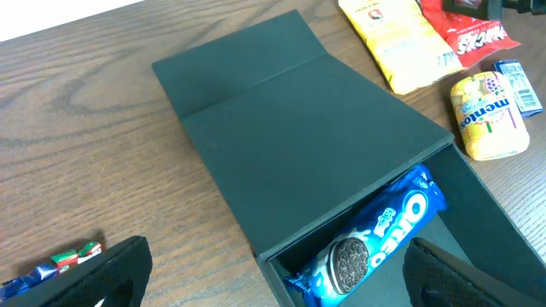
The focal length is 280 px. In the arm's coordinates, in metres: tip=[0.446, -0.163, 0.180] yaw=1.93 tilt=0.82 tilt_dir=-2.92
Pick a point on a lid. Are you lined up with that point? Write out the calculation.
Lid: pixel (305, 136)
Going straight down, the gripper lands at: (251, 253)
Error right in the picture ≈ 0.049 m
Error up in the picture ≈ 0.104 m
Picture right, in the arm's axes = (cos(yaw), sin(yaw)) = (cos(1.93), sin(1.93)) = (-0.352, 0.936)
Picture up, in the arm's axes = (-sin(yaw), cos(yaw)) = (-0.936, -0.352)
Move = error right × picture right + error up × picture up = 0.049 × (-0.352, 0.936) + 0.104 × (-0.936, -0.352) = (-0.115, 0.009) m
Goal = tip + move = (0.446, -0.163) + (-0.115, 0.009) = (0.331, -0.154) m
Length of the move = √((-0.115)² + 0.009²) = 0.115 m
Lined up (within 0.02 m)? 0.115 ≥ 0.02, so no
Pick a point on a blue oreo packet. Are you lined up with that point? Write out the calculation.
Blue oreo packet: pixel (389, 221)
Going straight down, the gripper lands at: (251, 253)
Error right in the picture ≈ 0.130 m
Error up in the picture ≈ 0.029 m
Picture right, in the arm's axes = (cos(yaw), sin(yaw)) = (cos(1.93), sin(1.93)) = (-0.352, 0.936)
Picture up, in the arm's axes = (-sin(yaw), cos(yaw)) = (-0.936, -0.352)
Move = error right × picture right + error up × picture up = 0.130 × (-0.352, 0.936) + 0.029 × (-0.936, -0.352) = (-0.073, 0.111) m
Goal = tip + move = (0.446, -0.163) + (-0.073, 0.111) = (0.373, -0.052) m
Length of the move = √((-0.073)² + 0.111²) = 0.133 m
Lined up (within 0.02 m)? 0.133 ≥ 0.02, so no
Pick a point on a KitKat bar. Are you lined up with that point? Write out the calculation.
KitKat bar: pixel (474, 37)
Going straight down, the gripper lands at: (251, 253)
Error right in the picture ≈ 0.294 m
Error up in the picture ≈ 0.277 m
Picture right, in the arm's axes = (cos(yaw), sin(yaw)) = (cos(1.93), sin(1.93)) = (-0.352, 0.936)
Picture up, in the arm's axes = (-sin(yaw), cos(yaw)) = (-0.936, -0.352)
Move = error right × picture right + error up × picture up = 0.294 × (-0.352, 0.936) + 0.277 × (-0.936, -0.352) = (-0.363, 0.178) m
Goal = tip + move = (0.446, -0.163) + (-0.363, 0.178) = (0.083, 0.015) m
Length of the move = √((-0.363)² + 0.178²) = 0.404 m
Lined up (within 0.02 m)? 0.404 ≥ 0.02, so no
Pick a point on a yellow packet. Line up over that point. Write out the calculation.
Yellow packet: pixel (415, 58)
Going straight down, the gripper lands at: (251, 253)
Error right in the picture ≈ 0.193 m
Error up in the picture ≈ 0.223 m
Picture right, in the arm's axes = (cos(yaw), sin(yaw)) = (cos(1.93), sin(1.93)) = (-0.352, 0.936)
Picture up, in the arm's axes = (-sin(yaw), cos(yaw)) = (-0.936, -0.352)
Move = error right × picture right + error up × picture up = 0.193 × (-0.352, 0.936) + 0.223 × (-0.936, -0.352) = (-0.277, 0.102) m
Goal = tip + move = (0.446, -0.163) + (-0.277, 0.102) = (0.169, -0.061) m
Length of the move = √((-0.277)² + 0.102²) = 0.295 m
Already lined up (within 0.02 m)? 0.295 ≥ 0.02, so no
